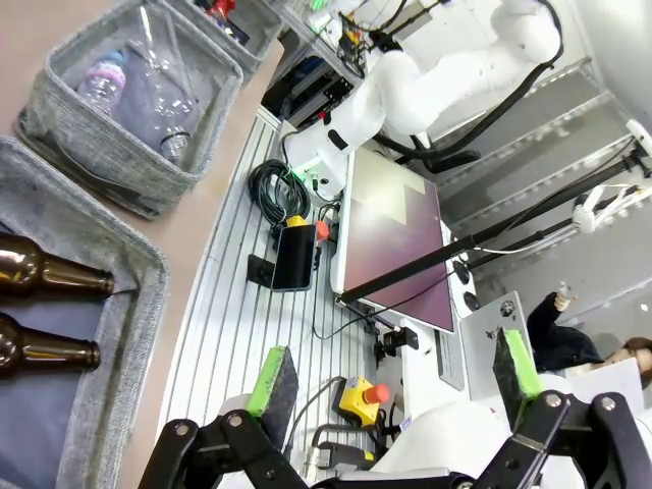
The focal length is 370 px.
- depth at the grey tray at (133, 337): 0.272 m
- the spot at pixel (623, 218) camera range: 2.040 m
- camera range gap the spot at pixel (400, 395) over the spot at pixel (20, 146): 0.558 m
- farther of the spot at pixel (99, 230) and the spot at pixel (639, 214): The spot at pixel (639, 214)
- the spot at pixel (109, 305) depth: 0.315 m
